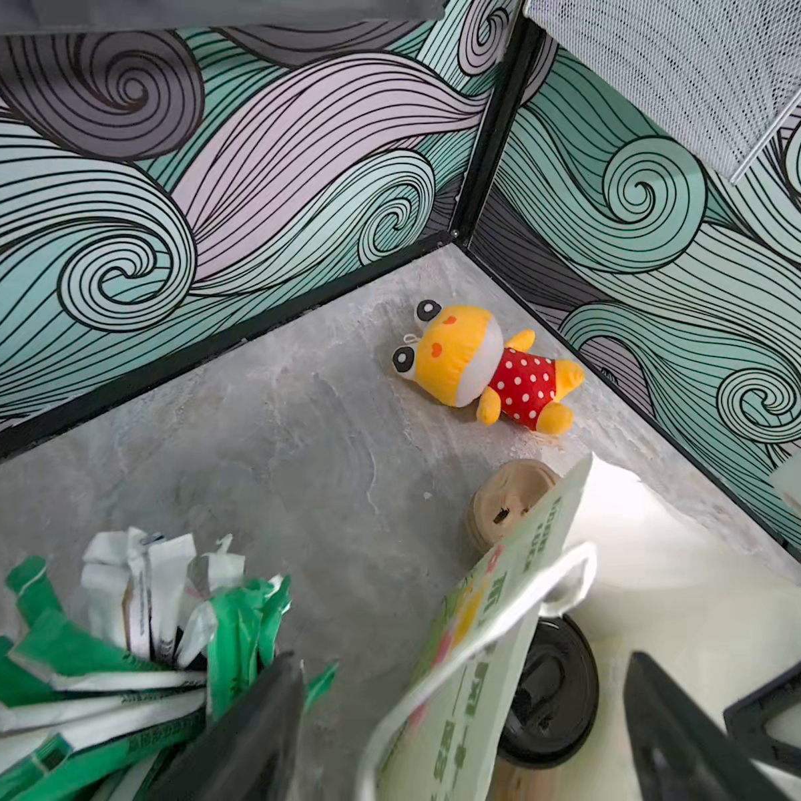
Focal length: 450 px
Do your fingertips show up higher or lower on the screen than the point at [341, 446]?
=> The fingertips are lower in the photo.
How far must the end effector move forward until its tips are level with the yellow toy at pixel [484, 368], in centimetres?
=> 40.3 cm ahead.
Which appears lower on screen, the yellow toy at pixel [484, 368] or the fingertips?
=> In the camera image, the fingertips appear lower than the yellow toy at pixel [484, 368].
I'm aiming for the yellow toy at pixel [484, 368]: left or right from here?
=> Hmm, right.
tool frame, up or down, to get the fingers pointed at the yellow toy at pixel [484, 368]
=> It's down.
